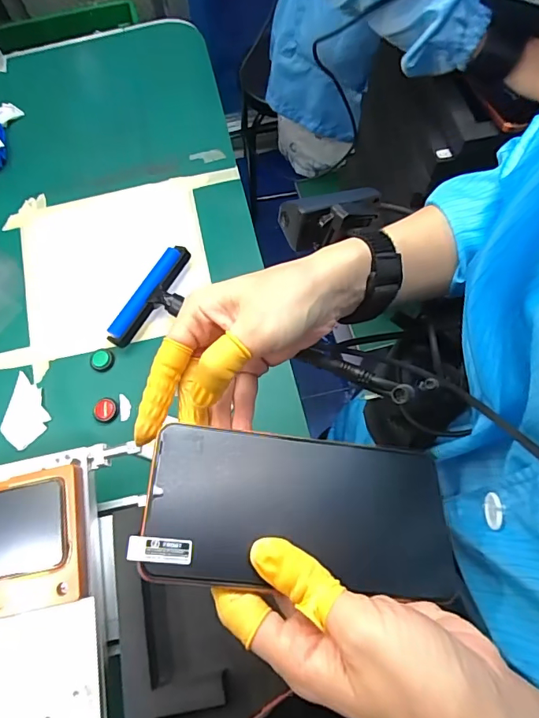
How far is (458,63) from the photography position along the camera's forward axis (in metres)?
0.426

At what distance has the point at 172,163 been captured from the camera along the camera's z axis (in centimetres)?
68.7

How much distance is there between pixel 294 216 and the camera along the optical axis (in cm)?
30.2

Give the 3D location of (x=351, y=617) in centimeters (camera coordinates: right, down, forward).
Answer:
(3.2, 10.4, 20.4)

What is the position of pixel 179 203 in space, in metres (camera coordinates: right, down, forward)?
(-0.143, -0.247, 0.681)

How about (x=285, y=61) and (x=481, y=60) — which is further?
(x=285, y=61)

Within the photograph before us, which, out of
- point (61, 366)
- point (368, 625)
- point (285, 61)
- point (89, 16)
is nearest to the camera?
point (368, 625)

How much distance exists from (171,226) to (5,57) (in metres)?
0.484

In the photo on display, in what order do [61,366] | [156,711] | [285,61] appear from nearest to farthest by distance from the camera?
1. [156,711]
2. [61,366]
3. [285,61]

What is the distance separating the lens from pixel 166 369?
259 mm

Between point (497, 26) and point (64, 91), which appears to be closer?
point (497, 26)

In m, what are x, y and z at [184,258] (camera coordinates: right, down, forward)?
(-0.119, -0.142, 0.613)

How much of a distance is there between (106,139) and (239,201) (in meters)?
0.260

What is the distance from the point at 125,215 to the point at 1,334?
0.251 metres

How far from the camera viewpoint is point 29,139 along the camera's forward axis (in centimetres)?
70.2

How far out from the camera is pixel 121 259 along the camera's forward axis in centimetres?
65.8

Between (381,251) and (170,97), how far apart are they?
0.655 m

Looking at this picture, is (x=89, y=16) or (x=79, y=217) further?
(x=89, y=16)

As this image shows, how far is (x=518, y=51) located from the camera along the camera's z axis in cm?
39.9

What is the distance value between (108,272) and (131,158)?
204 millimetres

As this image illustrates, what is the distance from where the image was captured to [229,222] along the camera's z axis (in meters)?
0.688

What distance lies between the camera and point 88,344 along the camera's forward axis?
60.8cm

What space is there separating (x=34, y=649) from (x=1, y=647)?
0.029 metres
